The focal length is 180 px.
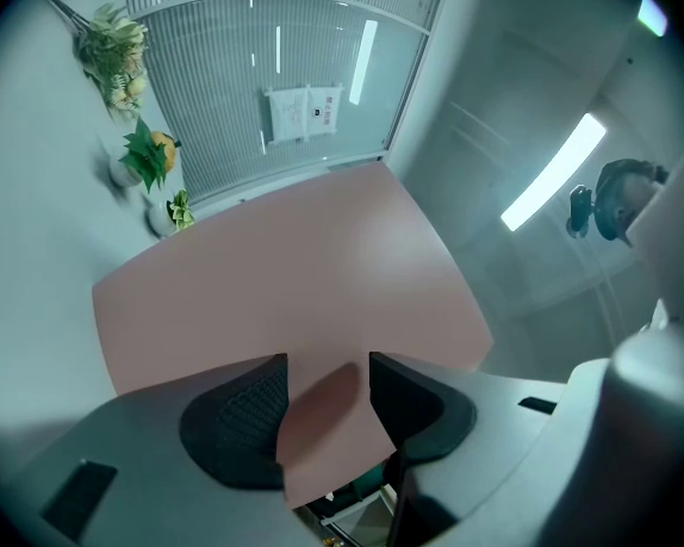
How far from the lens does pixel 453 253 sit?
2697 millimetres

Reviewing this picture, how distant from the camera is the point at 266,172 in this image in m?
1.113

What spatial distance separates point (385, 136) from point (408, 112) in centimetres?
30.7

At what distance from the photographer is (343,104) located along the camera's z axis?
946mm

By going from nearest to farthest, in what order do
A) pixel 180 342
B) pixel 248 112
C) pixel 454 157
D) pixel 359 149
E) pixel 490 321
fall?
pixel 180 342
pixel 248 112
pixel 359 149
pixel 454 157
pixel 490 321

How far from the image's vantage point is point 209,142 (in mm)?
708

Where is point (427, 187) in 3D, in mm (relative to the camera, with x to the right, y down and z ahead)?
(1257, -1239, 2357)

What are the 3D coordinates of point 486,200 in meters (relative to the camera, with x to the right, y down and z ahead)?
(1.750, -0.851, 1.765)

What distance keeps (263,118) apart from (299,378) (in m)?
1.250

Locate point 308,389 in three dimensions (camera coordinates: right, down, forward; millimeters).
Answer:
(-18, 66, 91)

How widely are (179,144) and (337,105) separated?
112.5 cm

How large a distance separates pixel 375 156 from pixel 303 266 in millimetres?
1885

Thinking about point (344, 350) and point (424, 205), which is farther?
point (424, 205)

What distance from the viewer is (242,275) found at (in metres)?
0.101

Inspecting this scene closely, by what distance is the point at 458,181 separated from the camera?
1911 mm

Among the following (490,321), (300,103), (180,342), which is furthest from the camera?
(490,321)

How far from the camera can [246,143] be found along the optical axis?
2.797 feet

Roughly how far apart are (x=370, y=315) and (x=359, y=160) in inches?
73.34

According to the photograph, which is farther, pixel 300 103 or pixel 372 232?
pixel 300 103

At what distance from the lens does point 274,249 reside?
107 millimetres

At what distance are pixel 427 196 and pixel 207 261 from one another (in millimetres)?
2965

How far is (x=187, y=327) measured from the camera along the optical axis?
0.292 ft

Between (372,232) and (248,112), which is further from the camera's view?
(248,112)
